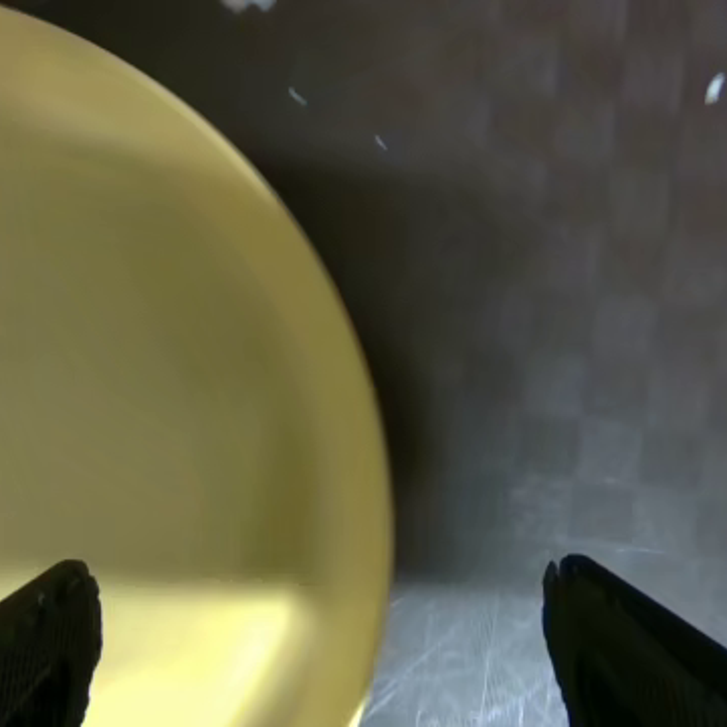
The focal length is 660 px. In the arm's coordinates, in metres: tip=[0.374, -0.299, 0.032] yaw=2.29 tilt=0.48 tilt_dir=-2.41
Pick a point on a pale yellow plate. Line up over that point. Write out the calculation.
Pale yellow plate: pixel (15, 372)
Going straight down, the gripper lands at: (308, 541)
Gap right in the picture: about -0.060 m
Gap up in the picture: about 0.032 m
Picture right, in the arm's axes = (cos(yaw), sin(yaw)) = (cos(2.29), sin(2.29)) = (-0.659, 0.752)
Picture up, in the arm's axes = (-sin(yaw), cos(yaw)) = (-0.752, -0.659)
Move = gap right * picture right + gap up * picture up = -0.060 * (-0.659, 0.752) + 0.032 * (-0.752, -0.659) = (0.015, -0.066) m
New position = tip + move = (0.374, -0.299) + (0.015, -0.066) = (0.389, -0.365) m
Length of the move = sqrt(0.015^2 + (-0.066)^2) = 0.068 m
Lined up before moving (within 0.02 m)? 0.068 >= 0.02, so no
